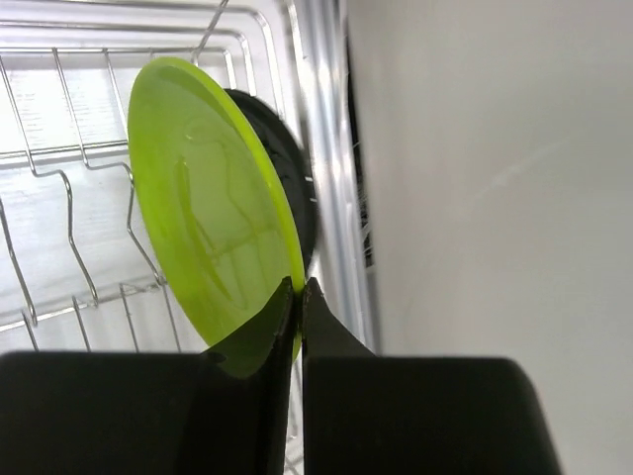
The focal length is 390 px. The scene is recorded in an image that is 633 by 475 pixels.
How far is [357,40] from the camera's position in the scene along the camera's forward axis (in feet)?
1.404

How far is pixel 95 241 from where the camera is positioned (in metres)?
0.295

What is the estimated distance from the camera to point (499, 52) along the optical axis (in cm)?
29.8

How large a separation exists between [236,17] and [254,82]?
0.053 metres

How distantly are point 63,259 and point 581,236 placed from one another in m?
0.380

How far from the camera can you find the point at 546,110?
0.910 feet

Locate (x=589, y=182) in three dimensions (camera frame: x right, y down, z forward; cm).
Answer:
(18.8, -4.2, 26.4)

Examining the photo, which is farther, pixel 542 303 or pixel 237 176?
pixel 542 303

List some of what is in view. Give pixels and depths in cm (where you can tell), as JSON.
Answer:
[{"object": "black plate", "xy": [287, 178]}, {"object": "yellow-green plate", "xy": [213, 218], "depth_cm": 20.2}]

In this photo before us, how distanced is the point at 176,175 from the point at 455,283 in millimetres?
291

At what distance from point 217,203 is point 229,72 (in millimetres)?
185

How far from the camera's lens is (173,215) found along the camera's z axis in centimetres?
22.1

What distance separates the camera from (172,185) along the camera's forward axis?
212 mm

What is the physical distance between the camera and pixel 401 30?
14.75 inches

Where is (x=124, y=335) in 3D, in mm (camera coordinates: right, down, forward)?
(-158, 76, 315)

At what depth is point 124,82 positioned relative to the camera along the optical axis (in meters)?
0.289

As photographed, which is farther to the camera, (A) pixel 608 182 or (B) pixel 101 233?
(B) pixel 101 233

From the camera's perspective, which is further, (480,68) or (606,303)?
(480,68)
